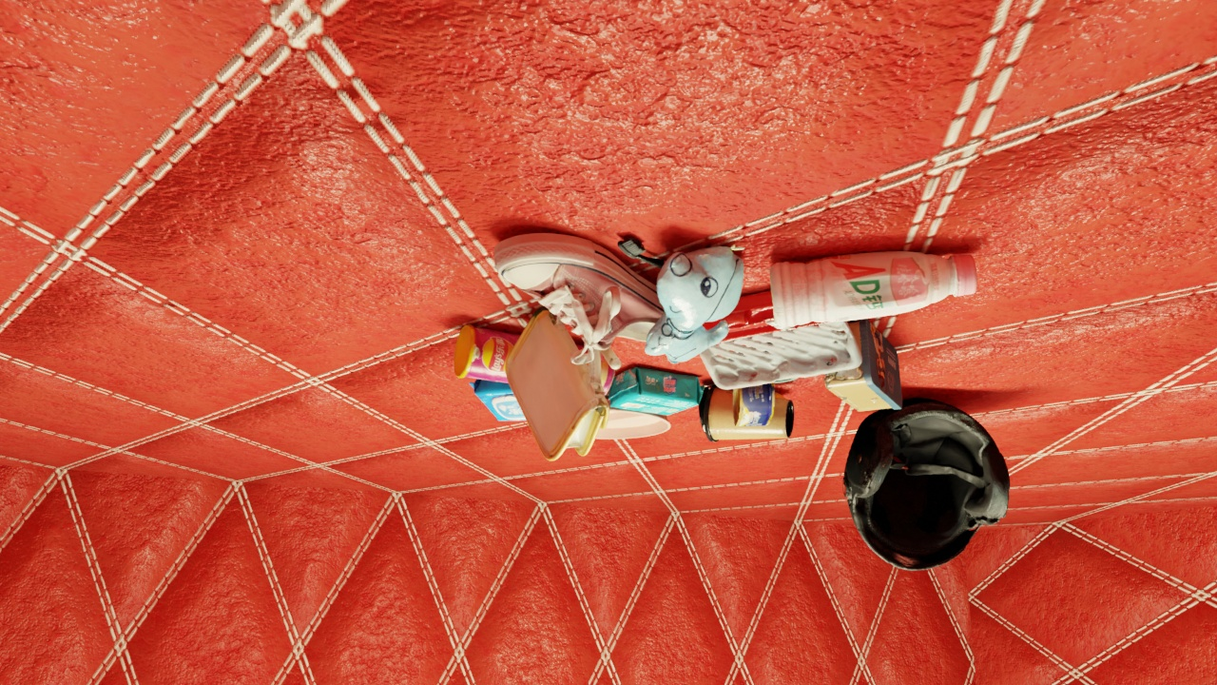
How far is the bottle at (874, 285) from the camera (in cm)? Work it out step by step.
Edge pixels: (771, 297), (976, 273)
Actual size parallel to the image plane ≈ 20.8 cm
Size in the image = sqrt((976 - 771)^2 + (297 - 273)^2) = 206 px
Focal length ≈ 870 px
Distance = focal length * actual size / size in the image = 870 * 20.8 / 206 = 87.8 cm
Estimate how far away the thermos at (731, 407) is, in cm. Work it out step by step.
Edge pixels: (699, 413), (793, 410)
Actual size parallel to the image plane ≈ 14.8 cm
Size in the image = sqrt((793 - 699)^2 + (413 - 410)^2) = 94 px
Distance = focal length * actual size / size in the image = 870 * 14.8 / 94 = 137.0 cm
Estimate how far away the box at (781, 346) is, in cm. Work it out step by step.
Edge pixels: (700, 358), (853, 333)
Actual size parallel to the image plane ≈ 18.7 cm
Size in the image = sqrt((853 - 700)^2 + (358 - 333)^2) = 155 px
Distance = focal length * actual size / size in the image = 870 * 18.7 / 155 = 105.0 cm
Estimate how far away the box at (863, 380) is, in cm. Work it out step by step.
Edge pixels: (863, 320), (863, 411)
Actual size parallel to the image plane ≈ 11.9 cm
Size in the image = 411 - 320 = 91 px
Distance = focal length * actual size / size in the image = 870 * 11.9 / 91 = 113.8 cm
